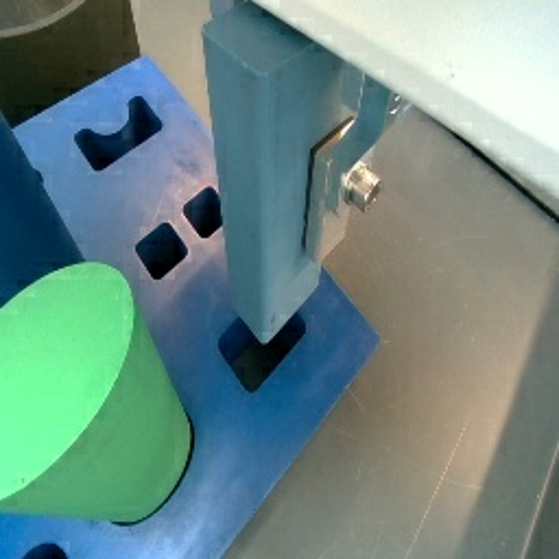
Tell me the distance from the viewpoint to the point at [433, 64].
About 2.6 in from the camera.
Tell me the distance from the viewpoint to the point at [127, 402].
About 3.0 in from the camera.
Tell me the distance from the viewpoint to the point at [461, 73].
About 2.6 in from the camera.
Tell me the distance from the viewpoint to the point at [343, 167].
About 4.6 in from the camera.
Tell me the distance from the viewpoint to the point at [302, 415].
About 6.7 in from the camera.
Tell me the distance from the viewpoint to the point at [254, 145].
About 4.0 in from the camera.
